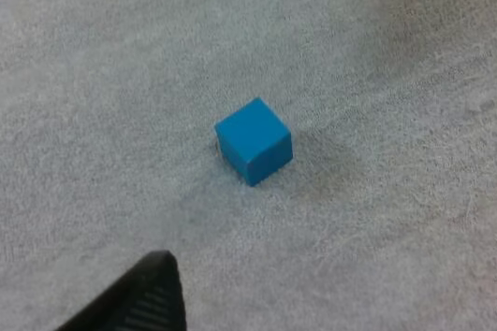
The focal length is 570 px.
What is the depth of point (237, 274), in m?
0.35
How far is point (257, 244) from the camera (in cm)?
35.7
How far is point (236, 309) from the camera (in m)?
0.34
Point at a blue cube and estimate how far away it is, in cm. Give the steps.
Pixel: (255, 143)
Edges: (235, 112), (275, 170)
Apparent size = sqrt((275 - 235)^2 + (170 - 112)^2) = 70 px
Physical size ≈ 4.7 cm
Distance = focal length * physical size / apparent size = 570 * 4.7 / 70 = 38.3 cm
